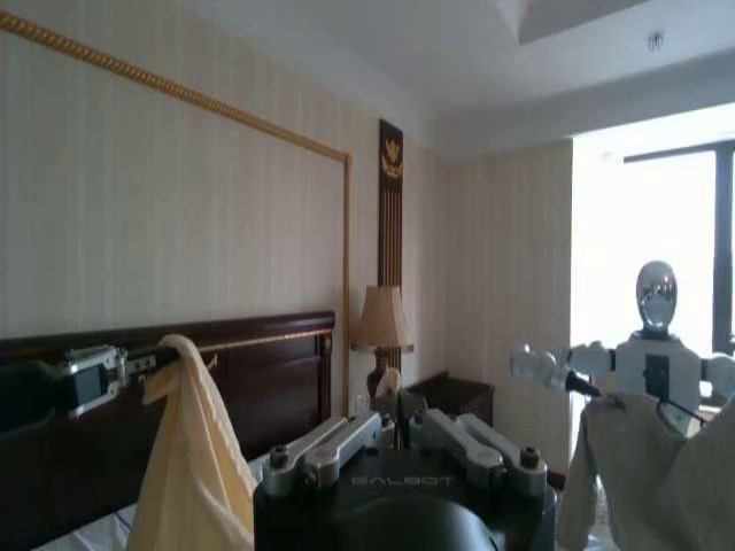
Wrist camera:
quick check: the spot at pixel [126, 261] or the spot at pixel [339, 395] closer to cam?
The spot at pixel [126, 261]
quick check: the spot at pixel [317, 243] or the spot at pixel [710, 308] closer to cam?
The spot at pixel [317, 243]
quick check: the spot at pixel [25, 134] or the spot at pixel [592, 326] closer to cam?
The spot at pixel [25, 134]
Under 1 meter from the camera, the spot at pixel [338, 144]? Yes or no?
No
